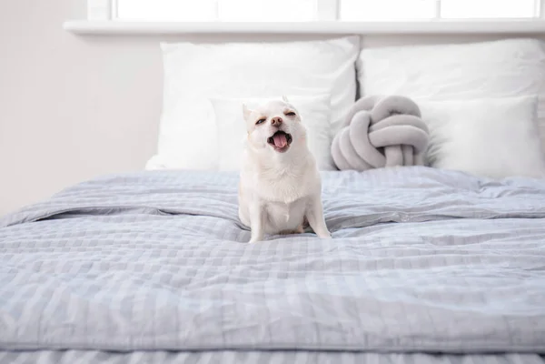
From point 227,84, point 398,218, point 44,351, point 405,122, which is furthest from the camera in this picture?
point 227,84

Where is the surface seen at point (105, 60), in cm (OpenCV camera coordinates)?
(-76, -55, 265)

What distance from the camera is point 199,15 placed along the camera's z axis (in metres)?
2.72

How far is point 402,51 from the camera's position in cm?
243

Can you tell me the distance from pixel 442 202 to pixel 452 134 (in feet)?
2.13

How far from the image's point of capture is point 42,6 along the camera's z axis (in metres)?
2.66

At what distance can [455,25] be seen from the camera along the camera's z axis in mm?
2508

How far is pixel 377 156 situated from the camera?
6.22ft

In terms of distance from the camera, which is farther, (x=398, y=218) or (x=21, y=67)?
(x=21, y=67)

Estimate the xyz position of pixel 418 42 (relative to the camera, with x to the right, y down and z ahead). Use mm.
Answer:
(651, -623, 2596)

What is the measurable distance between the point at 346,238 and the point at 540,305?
451mm

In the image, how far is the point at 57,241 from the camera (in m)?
1.11

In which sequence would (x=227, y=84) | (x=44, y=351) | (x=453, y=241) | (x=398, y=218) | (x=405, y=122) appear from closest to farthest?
(x=44, y=351), (x=453, y=241), (x=398, y=218), (x=405, y=122), (x=227, y=84)

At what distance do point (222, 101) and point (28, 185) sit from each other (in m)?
1.20

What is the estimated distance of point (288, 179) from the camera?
1.23m

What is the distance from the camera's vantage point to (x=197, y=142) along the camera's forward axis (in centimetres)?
214

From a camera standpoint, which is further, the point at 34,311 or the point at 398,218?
the point at 398,218

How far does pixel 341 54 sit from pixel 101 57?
1.09 metres

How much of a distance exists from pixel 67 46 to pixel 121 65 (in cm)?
26

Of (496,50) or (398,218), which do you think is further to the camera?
(496,50)

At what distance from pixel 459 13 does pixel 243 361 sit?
7.94 ft

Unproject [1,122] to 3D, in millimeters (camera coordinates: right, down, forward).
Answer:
(-1260, -277, 2701)

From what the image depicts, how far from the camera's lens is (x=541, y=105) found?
7.49 feet
